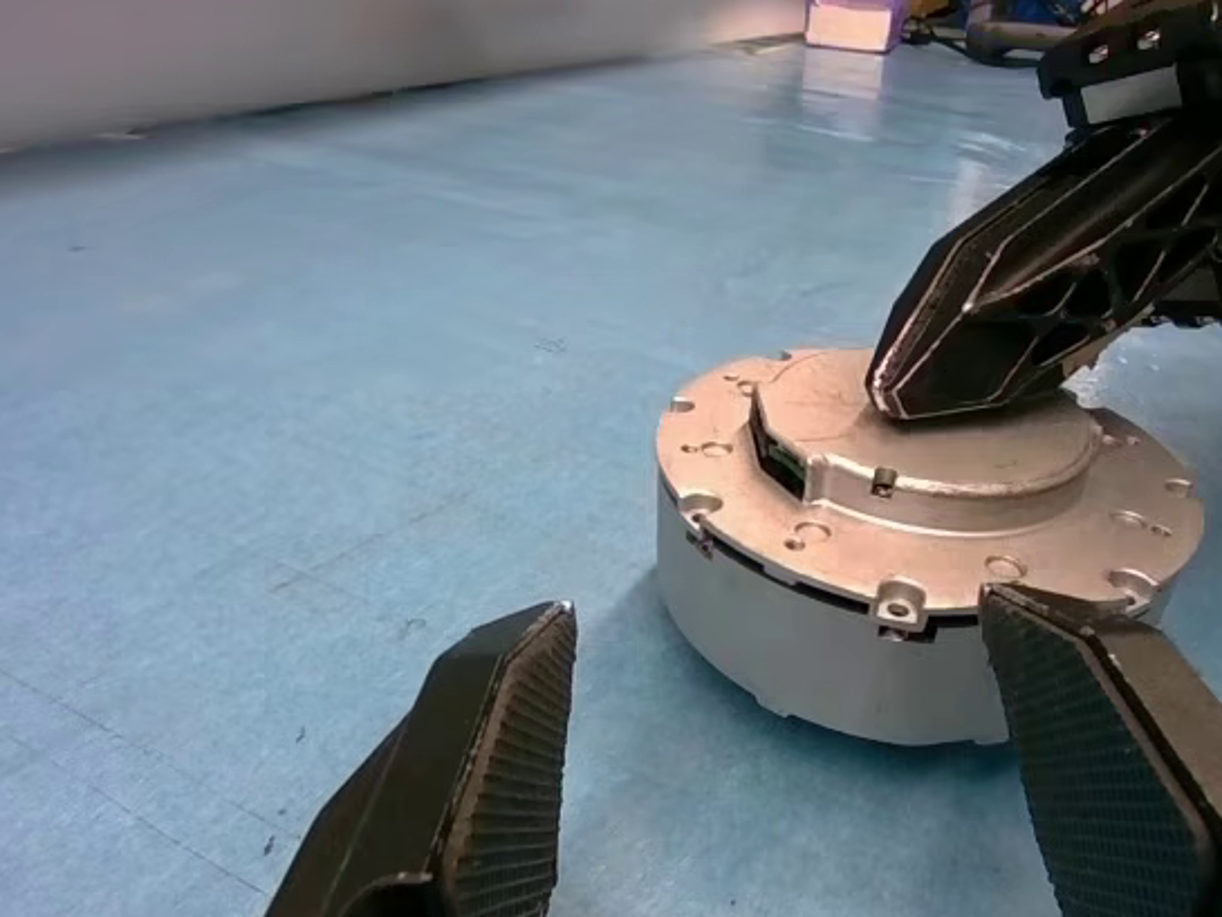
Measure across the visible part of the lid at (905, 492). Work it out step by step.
Real size ≈ 8.7 cm
Endpoints: (659, 439), (1191, 554)
Apparent size = sqrt((1191 - 659)^2 + (554 - 439)^2) = 544 px
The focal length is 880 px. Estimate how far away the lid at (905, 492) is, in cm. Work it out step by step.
Distance from the camera = focal length * real size / apparent size = 880 * 8.7 / 544 = 14.1 cm
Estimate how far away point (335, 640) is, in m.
0.17
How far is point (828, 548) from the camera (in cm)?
13.0
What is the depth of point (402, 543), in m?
0.19
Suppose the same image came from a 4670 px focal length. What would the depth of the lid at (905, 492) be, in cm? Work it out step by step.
Distance from the camera = focal length * real size / apparent size = 4670 * 8.7 / 544 = 74.7 cm
